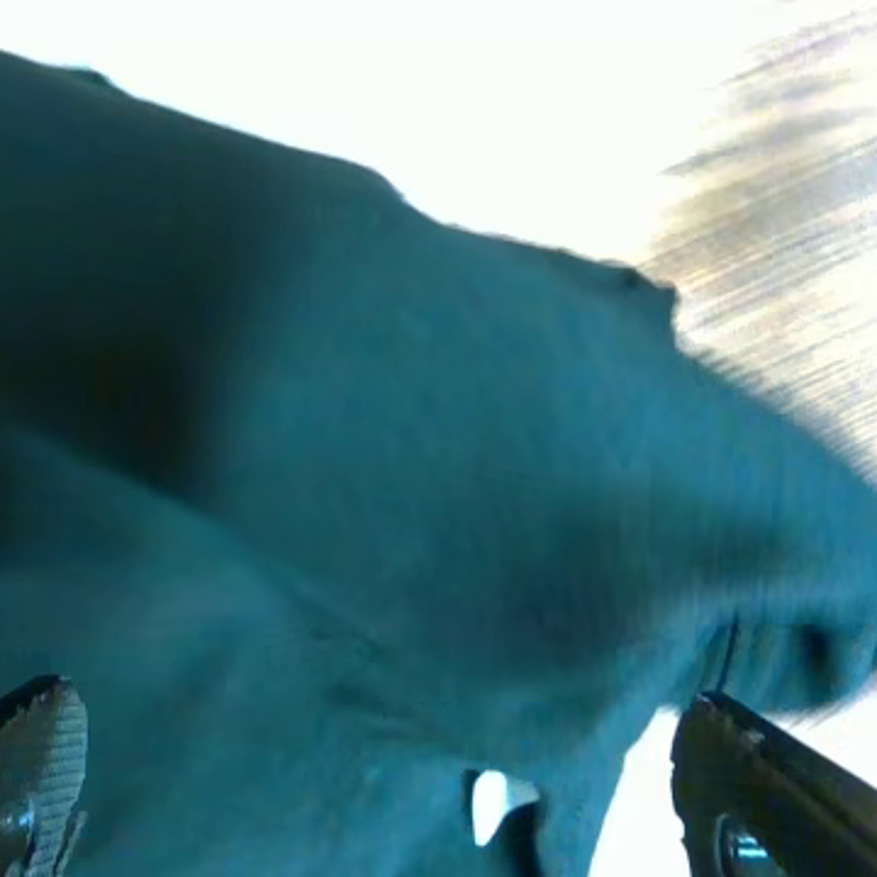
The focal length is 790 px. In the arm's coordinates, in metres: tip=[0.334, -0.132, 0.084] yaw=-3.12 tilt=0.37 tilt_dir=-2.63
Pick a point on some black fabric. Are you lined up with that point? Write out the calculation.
Black fabric: at (303, 471)
Where the gripper would land: (251, 481)
Offset right in the image ≈ 0.012 m
Offset up in the image ≈ 0.002 m
Image right, in the arm's axes = (cos(yaw), sin(yaw)) = (cos(-3.12), sin(-3.12)) = (-1.000, -0.022)
Image up, in the arm's axes = (-sin(yaw), cos(yaw)) = (0.022, -1.000)
Move = offset right × image right + offset up × image up = 0.012 × (-1.000, -0.022) + 0.002 × (0.022, -1.000) = (-0.012, -0.002) m
Goal = tip + move = (0.334, -0.132) + (-0.012, -0.002) = (0.322, -0.134) m
Length of the move = √((-0.012)² + (-0.002)²) = 0.012 m
Lined up (within 0.02 m)? 0.012 < 0.02, so yes
